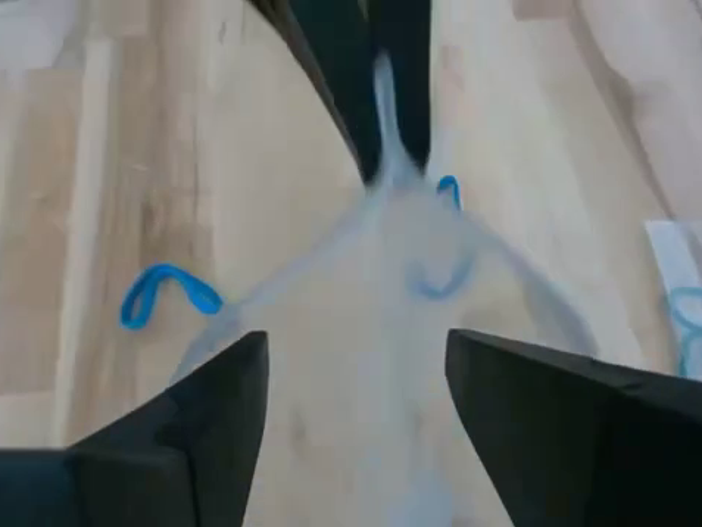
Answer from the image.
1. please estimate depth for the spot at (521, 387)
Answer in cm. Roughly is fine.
8 centimeters
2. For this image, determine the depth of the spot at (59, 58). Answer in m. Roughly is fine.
0.32 meters
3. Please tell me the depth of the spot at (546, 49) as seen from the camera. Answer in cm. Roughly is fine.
34 centimeters
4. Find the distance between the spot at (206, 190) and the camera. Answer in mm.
287 millimeters
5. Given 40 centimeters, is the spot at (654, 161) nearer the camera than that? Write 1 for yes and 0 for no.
1
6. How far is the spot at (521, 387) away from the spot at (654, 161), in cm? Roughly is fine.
29 centimeters
